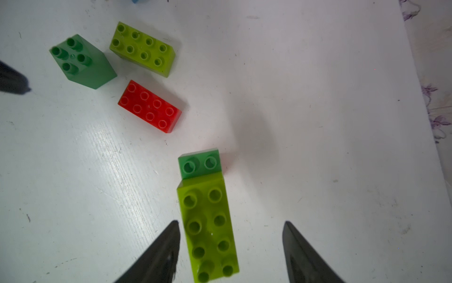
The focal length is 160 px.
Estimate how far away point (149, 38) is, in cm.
18.3
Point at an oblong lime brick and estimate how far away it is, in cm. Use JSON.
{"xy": [207, 227], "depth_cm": 10.5}
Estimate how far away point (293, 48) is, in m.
0.227
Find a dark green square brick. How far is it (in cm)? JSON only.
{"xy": [81, 61], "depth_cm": 16.1}
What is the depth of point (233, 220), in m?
0.228
